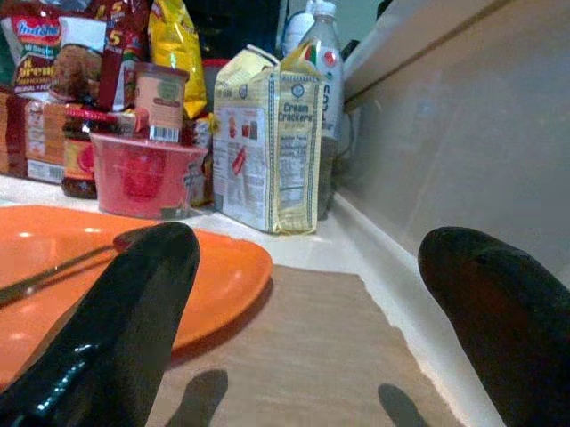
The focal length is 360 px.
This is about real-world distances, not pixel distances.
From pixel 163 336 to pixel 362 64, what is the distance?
39.8 cm

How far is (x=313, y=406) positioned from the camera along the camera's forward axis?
143 millimetres

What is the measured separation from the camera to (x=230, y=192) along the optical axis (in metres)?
0.451

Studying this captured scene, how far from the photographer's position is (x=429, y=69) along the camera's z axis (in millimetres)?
279

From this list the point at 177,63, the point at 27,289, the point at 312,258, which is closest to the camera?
the point at 27,289

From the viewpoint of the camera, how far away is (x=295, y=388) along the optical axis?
15.2cm

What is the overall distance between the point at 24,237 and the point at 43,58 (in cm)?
33.5

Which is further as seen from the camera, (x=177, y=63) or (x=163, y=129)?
(x=177, y=63)

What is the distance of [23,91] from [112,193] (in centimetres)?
23.1

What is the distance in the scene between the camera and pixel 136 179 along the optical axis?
37.5 cm

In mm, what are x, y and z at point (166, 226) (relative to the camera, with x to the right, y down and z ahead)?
(-30, 5, 91)

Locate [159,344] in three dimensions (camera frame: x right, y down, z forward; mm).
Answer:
(-26, 29, 75)

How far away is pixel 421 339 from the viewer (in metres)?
0.203

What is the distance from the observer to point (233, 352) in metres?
0.170

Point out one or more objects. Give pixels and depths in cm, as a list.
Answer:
- pale yellow carton (267, 142): 38.3 cm

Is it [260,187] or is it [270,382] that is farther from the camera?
[260,187]

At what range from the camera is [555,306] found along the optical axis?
0.200 ft

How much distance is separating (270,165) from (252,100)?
2.89 inches
